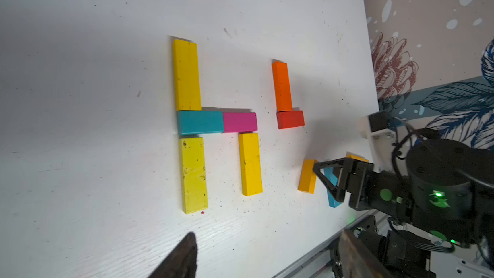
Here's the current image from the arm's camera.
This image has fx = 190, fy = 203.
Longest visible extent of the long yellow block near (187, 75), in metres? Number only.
0.09
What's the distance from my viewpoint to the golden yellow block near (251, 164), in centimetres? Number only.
30
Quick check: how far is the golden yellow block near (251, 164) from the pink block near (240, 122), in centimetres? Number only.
6
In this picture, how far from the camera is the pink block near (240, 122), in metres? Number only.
0.30
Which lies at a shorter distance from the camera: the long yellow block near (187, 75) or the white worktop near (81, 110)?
white worktop
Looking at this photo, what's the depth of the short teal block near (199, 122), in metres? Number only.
0.26
